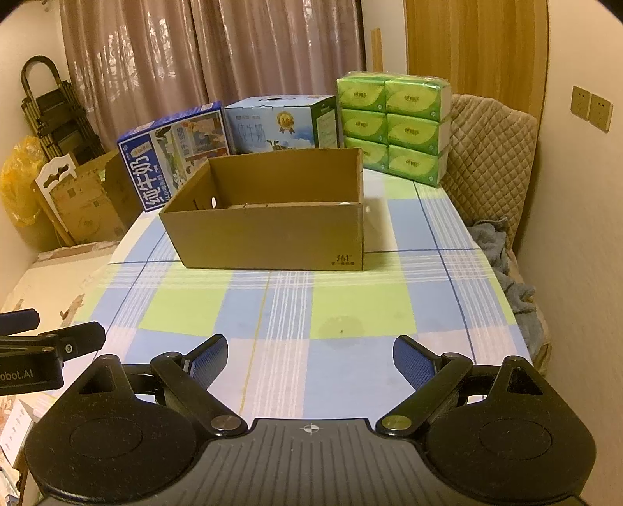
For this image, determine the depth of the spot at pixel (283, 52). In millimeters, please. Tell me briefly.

1224 millimetres, roughly.

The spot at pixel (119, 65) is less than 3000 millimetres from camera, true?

Yep

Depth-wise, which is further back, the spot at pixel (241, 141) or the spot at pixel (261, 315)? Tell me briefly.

The spot at pixel (241, 141), by depth.

